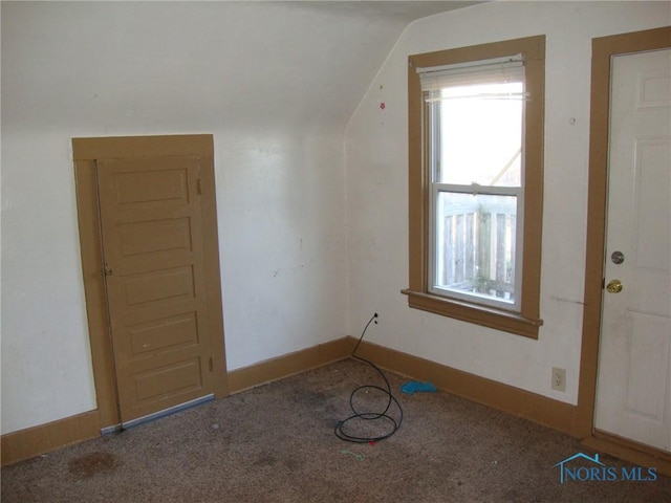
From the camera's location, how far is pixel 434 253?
3.89m

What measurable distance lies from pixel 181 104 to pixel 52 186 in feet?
2.61

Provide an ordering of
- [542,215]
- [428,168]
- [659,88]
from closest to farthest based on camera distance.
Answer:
[659,88] < [542,215] < [428,168]

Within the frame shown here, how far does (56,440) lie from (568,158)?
10.0 ft

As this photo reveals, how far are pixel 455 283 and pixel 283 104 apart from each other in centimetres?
153

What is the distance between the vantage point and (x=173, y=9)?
2.73 meters

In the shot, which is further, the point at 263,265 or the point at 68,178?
the point at 263,265

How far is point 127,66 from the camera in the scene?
2967 mm

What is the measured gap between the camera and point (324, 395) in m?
3.90

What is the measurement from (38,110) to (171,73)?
657 millimetres

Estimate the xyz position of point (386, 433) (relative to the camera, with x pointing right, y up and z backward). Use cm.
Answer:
(28, -100, -340)

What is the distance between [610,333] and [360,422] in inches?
56.1

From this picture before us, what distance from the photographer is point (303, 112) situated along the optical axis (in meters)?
3.93

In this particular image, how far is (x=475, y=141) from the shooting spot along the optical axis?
355 cm

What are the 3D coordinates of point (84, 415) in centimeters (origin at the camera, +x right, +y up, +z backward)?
(-138, -90, -339)

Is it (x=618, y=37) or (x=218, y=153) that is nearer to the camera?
(x=618, y=37)

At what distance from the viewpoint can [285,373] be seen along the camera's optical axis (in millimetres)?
4195

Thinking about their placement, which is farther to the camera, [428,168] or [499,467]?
[428,168]

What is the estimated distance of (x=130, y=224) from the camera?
11.2ft

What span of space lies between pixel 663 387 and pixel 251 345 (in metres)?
2.37

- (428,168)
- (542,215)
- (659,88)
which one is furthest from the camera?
(428,168)

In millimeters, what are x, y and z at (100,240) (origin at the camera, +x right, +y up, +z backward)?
(-1268, 59, -3332)

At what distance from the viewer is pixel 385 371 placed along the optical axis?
4.23 meters
